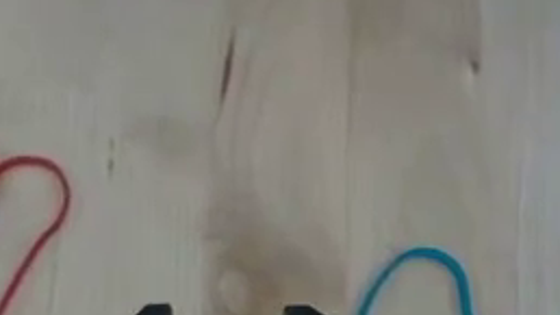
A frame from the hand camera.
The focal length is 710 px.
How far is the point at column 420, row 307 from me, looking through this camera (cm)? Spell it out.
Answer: twenty-three centimetres
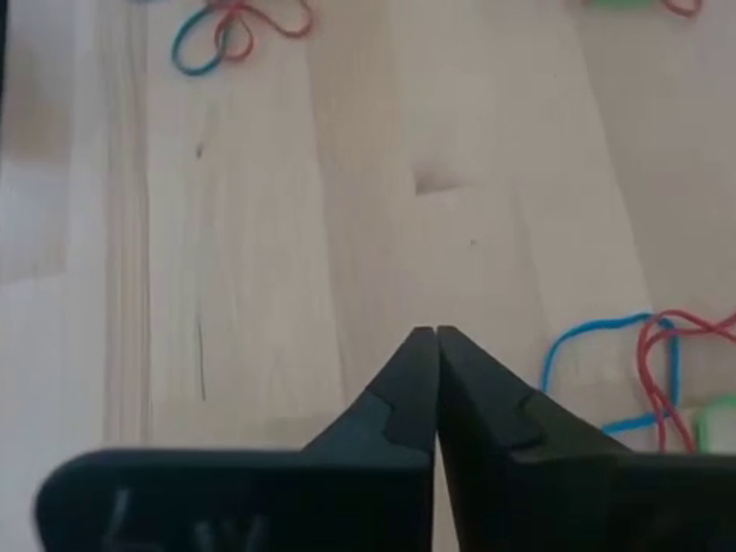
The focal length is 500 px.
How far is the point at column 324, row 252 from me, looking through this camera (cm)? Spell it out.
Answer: twenty-four centimetres
